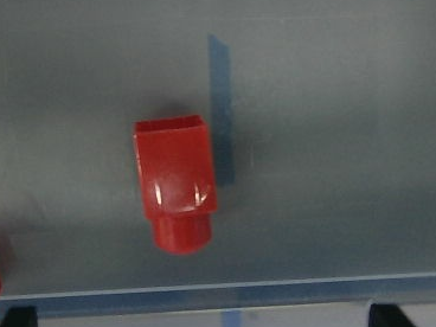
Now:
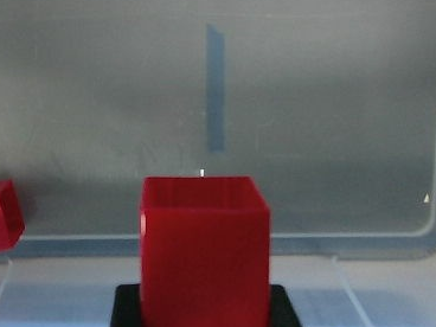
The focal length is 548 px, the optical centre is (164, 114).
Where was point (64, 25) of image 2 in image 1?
[39, 42]
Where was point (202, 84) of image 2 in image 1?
[205, 106]
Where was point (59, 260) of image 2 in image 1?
[43, 322]
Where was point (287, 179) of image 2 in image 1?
[309, 213]
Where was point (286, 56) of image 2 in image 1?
[302, 69]
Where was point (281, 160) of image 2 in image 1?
[301, 191]
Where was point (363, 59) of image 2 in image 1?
[392, 69]
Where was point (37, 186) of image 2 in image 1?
[13, 235]
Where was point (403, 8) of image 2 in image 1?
out of view
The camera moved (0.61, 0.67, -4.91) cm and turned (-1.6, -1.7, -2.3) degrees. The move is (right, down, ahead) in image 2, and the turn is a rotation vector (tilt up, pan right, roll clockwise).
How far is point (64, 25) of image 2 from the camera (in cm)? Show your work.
In image 1: (39, 42)
Lens distortion: small
With the camera's turn undone = (39, 42) rotated by (1.6, 1.7, 2.3) degrees = (59, 22)
Parallax in x = 59 - 64 = -5 px, too small to triangulate
Estimated depth ≈ 30.6 cm
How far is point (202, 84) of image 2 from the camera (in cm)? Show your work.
In image 1: (205, 106)
Lens distortion: small
With the camera's turn undone = (205, 106) rotated by (1.6, 1.7, 2.3) degrees = (222, 93)
Parallax in x = 222 - 202 = 20 px
Pixels from centre = 222 - 164 = 58 px
Depth = (focal length × move right - pixels from centre × move ahead) / parallax = (548 × 0.61 - 58 × (-4.91)) / 20 = (334.28 - (-284.78)) / 20 = 619.06 / 20 = 31.0 cm
